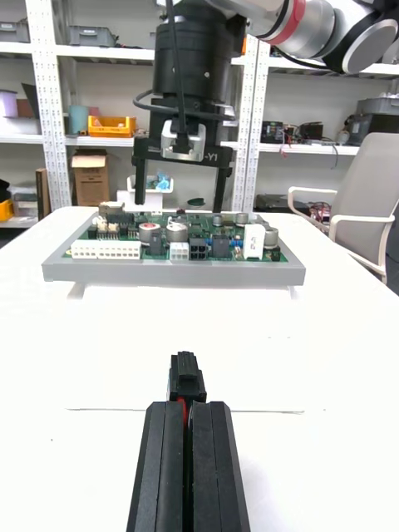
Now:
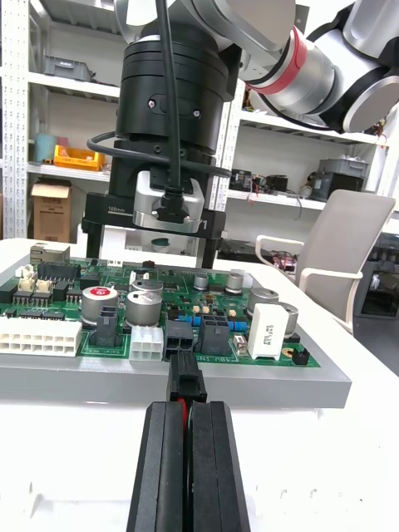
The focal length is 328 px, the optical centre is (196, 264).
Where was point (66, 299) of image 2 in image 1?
[128, 234]
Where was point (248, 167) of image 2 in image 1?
[280, 117]
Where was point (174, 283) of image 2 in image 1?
[199, 223]
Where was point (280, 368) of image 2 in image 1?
[261, 263]
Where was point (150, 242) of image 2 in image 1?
[186, 202]
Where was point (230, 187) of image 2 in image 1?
[262, 140]
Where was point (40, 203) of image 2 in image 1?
[80, 174]
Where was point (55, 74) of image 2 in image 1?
[80, 43]
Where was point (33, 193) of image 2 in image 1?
[73, 165]
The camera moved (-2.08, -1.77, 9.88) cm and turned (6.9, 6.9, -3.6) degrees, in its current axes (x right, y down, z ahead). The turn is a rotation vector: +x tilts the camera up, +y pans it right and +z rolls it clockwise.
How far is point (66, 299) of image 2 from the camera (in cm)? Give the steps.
In image 1: (128, 234)
Lens distortion: small
Corrected for the turn = (128, 234) rotated by (-6.9, -6.9, 3.6) degrees = (87, 268)
Parallax in y = 268 − 299 = -31 px
Pixels from centre = 268 − 264 = 4 px
Depth = (focal length × move down − pixels from centre × move ahead) ÷ parallax = (328 × (-1.77) − 4 × 9.88) ÷ (-31) = (-580.56 − 39.52) ÷ (-31) = -620.08 ÷ (-31) = 20.0 cm
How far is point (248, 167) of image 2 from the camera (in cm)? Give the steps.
In image 1: (280, 117)
Lens distortion: small
Corrected for the turn = (280, 117) rotated by (-6.9, -6.9, 3.6) degrees = (243, 169)
Parallax in x = 243 − 248 = -5 px, too small to triangulate
Estimated depth ≈ 274.2 cm
